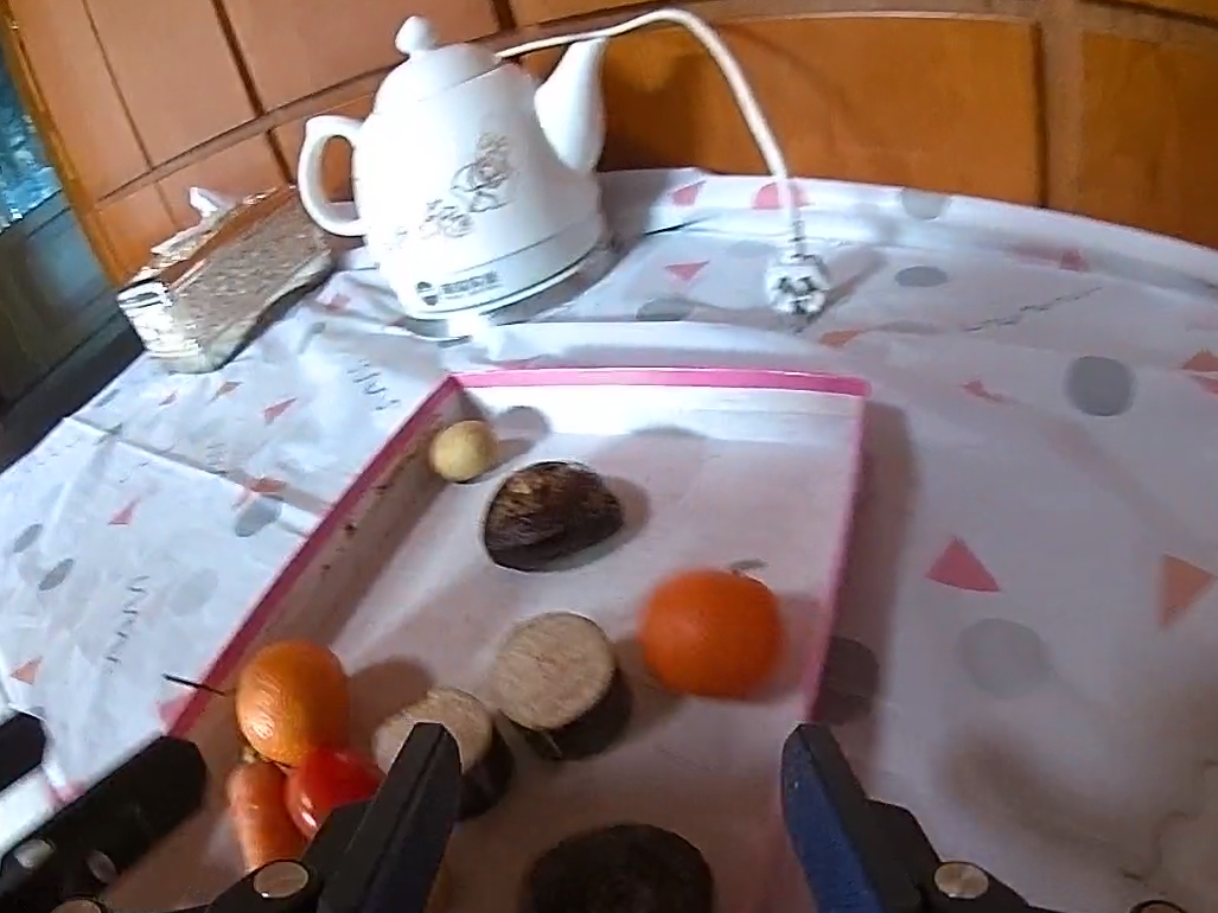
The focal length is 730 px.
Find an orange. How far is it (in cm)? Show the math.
Pixel: (709, 626)
Edge pixels: (639, 629), (780, 635)
Apparent span = √((780 - 639)² + (635 - 629)²) = 141 px
Physical span ≈ 3.8 cm
Distance from the camera = focal length · physical span / apparent span = 730 · 3.8 / 141 = 19.7 cm
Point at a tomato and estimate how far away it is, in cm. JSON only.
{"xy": [335, 777], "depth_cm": 18.5}
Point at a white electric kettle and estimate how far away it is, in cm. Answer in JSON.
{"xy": [472, 160], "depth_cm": 35.8}
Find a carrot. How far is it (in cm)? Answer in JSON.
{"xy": [255, 787], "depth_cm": 19.3}
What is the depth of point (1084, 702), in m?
0.177
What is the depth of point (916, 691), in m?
0.193
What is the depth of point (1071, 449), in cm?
24.4
